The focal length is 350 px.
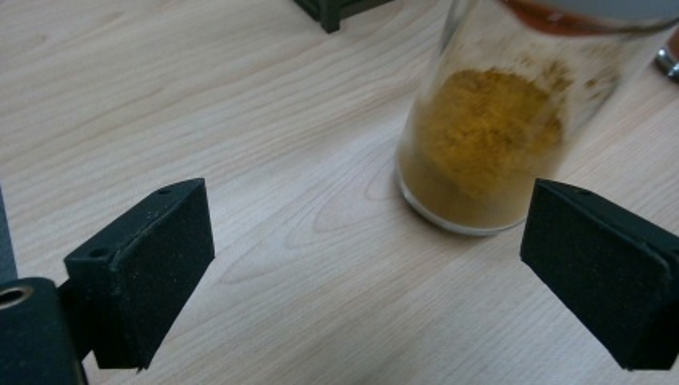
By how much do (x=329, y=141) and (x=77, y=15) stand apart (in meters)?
0.214

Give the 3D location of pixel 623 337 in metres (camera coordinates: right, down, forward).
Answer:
(0.055, 0.028, 0.067)

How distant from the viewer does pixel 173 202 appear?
79 millimetres

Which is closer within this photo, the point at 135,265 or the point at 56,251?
the point at 135,265

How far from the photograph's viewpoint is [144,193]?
0.167 metres

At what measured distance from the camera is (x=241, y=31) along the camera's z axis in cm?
23.7

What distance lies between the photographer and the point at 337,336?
0.135m

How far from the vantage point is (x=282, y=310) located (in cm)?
14.0

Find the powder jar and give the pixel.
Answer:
(489,127)

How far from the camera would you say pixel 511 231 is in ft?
0.522

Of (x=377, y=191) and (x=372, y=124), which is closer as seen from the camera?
(x=377, y=191)

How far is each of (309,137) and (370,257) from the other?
0.244 ft

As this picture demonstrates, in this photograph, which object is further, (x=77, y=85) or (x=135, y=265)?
(x=77, y=85)

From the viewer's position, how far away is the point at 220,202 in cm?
16.5

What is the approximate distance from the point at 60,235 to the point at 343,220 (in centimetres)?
12.8

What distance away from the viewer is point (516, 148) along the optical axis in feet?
0.377

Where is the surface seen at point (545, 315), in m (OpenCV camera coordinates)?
(0.083, 0.049, 0.139)

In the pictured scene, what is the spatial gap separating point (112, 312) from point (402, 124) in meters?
0.163
